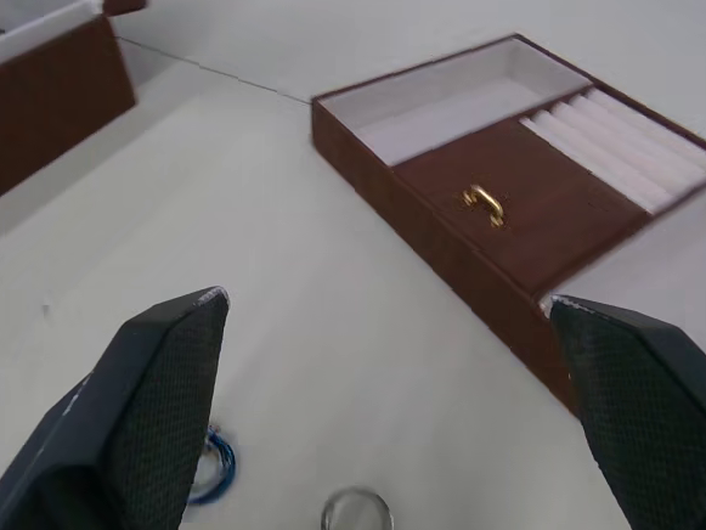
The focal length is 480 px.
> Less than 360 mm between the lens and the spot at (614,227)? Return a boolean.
True
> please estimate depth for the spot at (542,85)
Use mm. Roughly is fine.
299
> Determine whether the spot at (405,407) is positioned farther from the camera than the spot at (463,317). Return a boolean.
False
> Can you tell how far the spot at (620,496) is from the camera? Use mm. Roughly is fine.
78
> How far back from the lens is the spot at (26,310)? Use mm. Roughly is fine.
185
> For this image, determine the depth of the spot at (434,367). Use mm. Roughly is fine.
182
